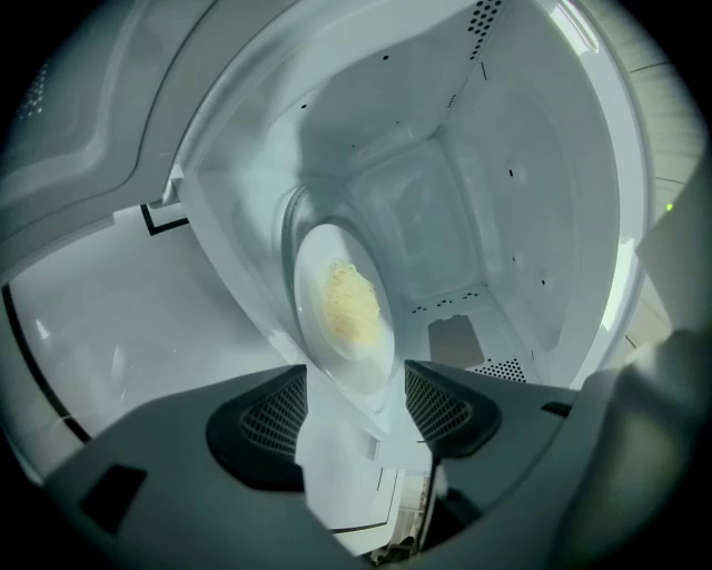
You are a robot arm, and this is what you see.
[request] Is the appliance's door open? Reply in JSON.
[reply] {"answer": "yes"}
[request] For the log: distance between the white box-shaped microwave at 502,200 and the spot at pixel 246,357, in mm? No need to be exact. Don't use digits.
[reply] Three hundred millimetres.
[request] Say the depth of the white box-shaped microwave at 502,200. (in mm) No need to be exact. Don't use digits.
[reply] One hundred fifty-one millimetres.
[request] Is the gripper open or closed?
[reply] It's open
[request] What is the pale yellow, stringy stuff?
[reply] It looks like a pile of noodles or shredded food.
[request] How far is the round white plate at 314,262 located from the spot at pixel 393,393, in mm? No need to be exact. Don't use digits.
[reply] One hundred seventy-one millimetres.
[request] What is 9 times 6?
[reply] It's 54
